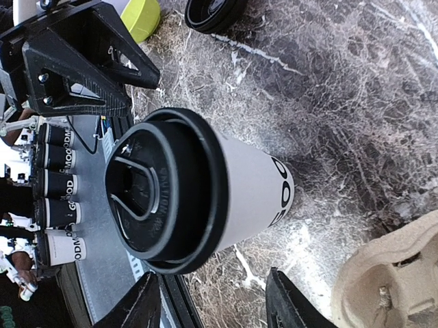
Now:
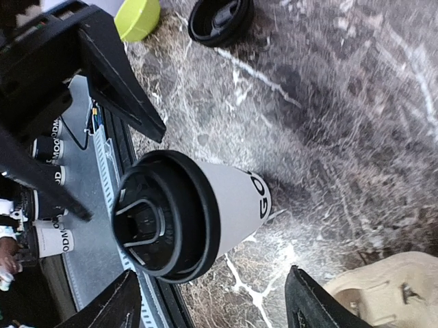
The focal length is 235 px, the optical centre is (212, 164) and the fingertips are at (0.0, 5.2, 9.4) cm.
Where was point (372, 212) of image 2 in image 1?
[393, 176]
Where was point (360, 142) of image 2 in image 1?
[369, 101]
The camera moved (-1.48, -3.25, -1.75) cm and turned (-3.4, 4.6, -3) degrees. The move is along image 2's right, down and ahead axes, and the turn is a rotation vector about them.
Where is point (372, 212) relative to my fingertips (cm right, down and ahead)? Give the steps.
Match in image 1: (393, 176)
Lens distortion: too large to triangulate
Depth by eye ≈ 15.7 cm
Right of the camera ≈ 13.0 cm
Down from the camera ≈ 3.9 cm
From the fingertips = (right, down, depth) − fingertips = (13.0, 3.9, 15.7) − (0.0, 5.2, 9.4) = (13.0, -1.3, 6.3) cm
Between the fingers? no
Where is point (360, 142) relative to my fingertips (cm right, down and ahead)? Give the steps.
Match in image 1: (369, 101)
Lens distortion: too large to triangulate
Depth by eye ≈ 16.8 cm
Right of the camera ≈ 12.3 cm
Down from the camera ≈ -1.8 cm
From the fingertips = (right, down, depth) − fingertips = (12.3, -1.8, 16.8) − (0.0, 5.2, 9.4) = (12.3, -7.0, 7.4) cm
Between the fingers? no
